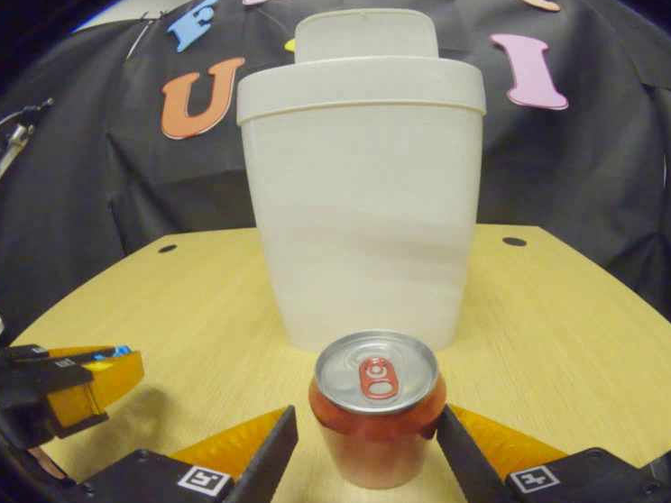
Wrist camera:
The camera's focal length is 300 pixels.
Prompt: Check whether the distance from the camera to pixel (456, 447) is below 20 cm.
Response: yes

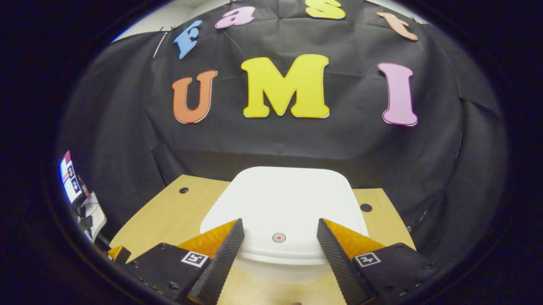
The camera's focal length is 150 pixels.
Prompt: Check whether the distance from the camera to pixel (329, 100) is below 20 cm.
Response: no

